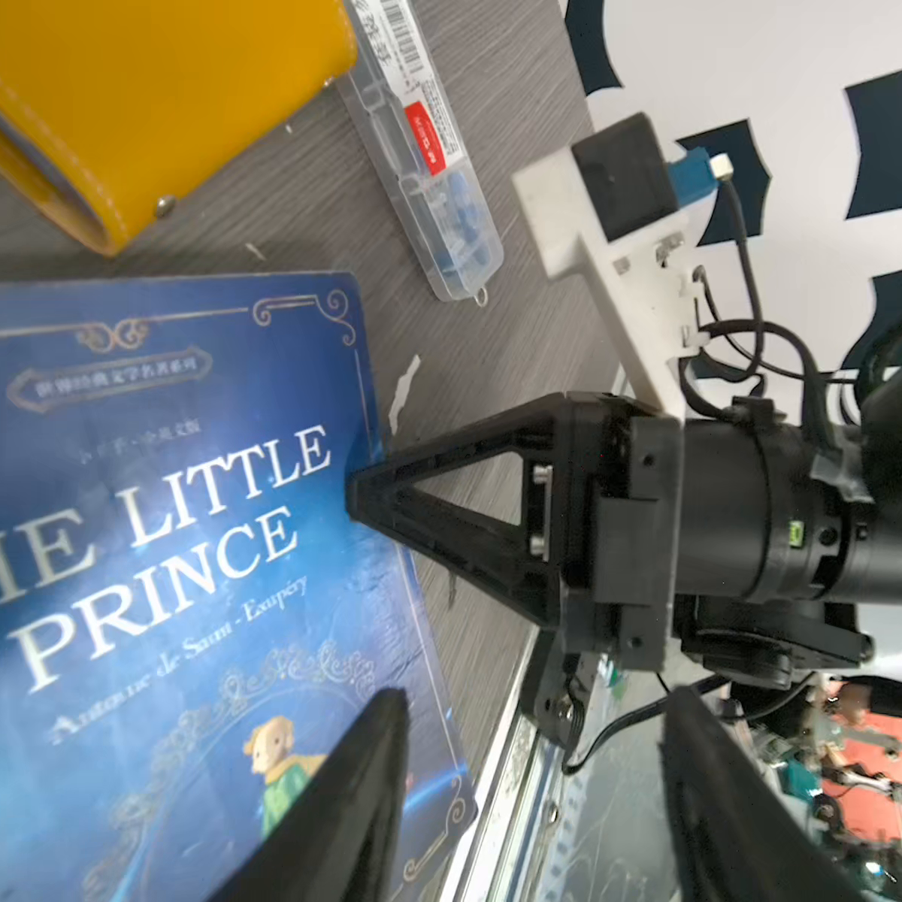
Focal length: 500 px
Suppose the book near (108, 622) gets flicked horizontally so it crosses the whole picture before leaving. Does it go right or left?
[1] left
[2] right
[2]
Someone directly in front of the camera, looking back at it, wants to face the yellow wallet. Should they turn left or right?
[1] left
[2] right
[2]
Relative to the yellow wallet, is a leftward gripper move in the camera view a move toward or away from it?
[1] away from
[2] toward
[2]
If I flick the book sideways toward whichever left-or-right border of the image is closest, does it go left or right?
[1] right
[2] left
[2]
